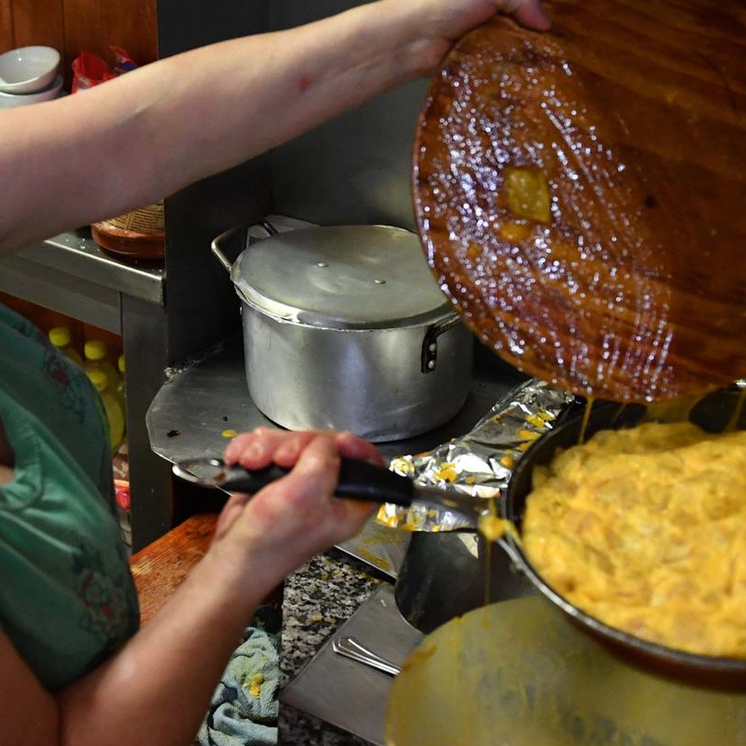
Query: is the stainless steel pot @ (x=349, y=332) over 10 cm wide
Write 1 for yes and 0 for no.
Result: 1
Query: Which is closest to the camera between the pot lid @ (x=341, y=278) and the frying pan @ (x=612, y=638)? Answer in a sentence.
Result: Of the pot lid @ (x=341, y=278) and the frying pan @ (x=612, y=638), the one in front from the camera's view is the frying pan.
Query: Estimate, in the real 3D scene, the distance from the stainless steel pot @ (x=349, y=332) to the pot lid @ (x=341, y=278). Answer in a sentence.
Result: The direct distance between the stainless steel pot @ (x=349, y=332) and the pot lid @ (x=341, y=278) works out to 8.8 cm.
